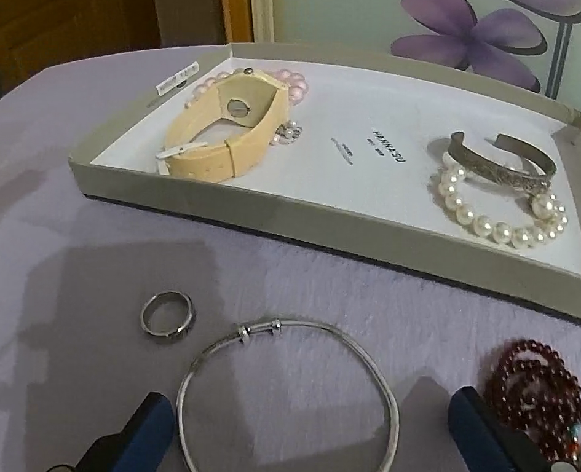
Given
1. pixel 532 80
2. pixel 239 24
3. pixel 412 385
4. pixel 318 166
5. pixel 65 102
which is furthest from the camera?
pixel 239 24

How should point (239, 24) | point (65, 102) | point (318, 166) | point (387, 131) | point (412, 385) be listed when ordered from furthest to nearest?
point (239, 24) → point (65, 102) → point (387, 131) → point (318, 166) → point (412, 385)

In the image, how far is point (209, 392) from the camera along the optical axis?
0.380 ft

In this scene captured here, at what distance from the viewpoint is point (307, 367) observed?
121 millimetres

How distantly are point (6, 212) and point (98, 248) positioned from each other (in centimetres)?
10.7

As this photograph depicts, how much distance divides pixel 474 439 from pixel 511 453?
16 mm

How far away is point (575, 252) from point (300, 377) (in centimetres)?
14.8

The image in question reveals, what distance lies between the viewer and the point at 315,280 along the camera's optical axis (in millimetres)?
146

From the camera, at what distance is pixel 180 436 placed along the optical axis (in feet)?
0.341

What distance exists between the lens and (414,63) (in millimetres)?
256

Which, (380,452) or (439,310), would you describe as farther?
(439,310)

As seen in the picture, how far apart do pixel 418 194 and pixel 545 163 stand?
0.309ft

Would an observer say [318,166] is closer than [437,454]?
No

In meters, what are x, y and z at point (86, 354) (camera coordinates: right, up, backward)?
(-0.081, -0.043, -0.128)

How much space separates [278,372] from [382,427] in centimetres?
3.9

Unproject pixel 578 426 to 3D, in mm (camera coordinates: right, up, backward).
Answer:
(100, -63, -91)

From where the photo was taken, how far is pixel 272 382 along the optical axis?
4.63 inches

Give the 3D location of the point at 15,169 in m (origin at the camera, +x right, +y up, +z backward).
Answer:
(-0.221, 0.063, -0.244)

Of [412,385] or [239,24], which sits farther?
[239,24]

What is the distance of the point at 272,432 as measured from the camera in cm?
10.5

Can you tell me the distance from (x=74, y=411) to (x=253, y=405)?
2.69 inches

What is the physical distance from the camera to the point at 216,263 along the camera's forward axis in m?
0.155

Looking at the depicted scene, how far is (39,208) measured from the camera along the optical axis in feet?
0.656
